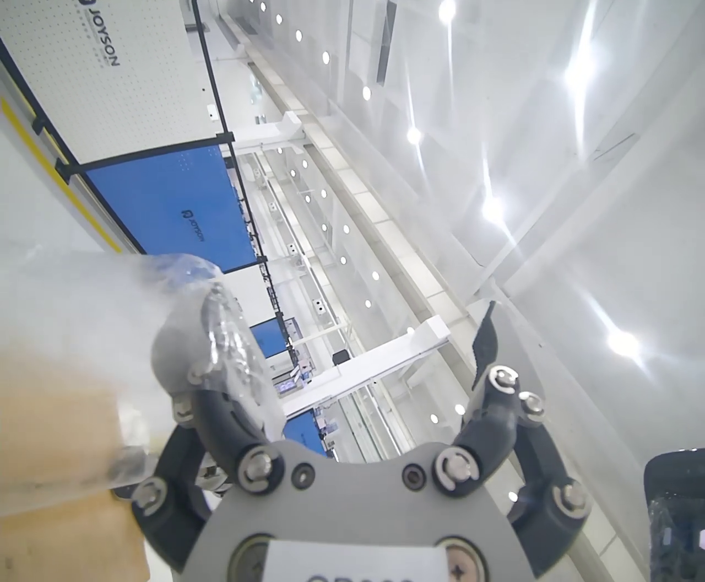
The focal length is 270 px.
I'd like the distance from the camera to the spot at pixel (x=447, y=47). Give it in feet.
15.5 feet
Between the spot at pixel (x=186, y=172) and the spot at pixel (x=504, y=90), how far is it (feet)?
16.7 feet
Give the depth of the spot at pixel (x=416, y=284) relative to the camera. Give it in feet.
22.5 feet
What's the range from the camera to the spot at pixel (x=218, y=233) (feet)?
8.4 feet
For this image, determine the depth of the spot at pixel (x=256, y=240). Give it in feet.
9.3 feet
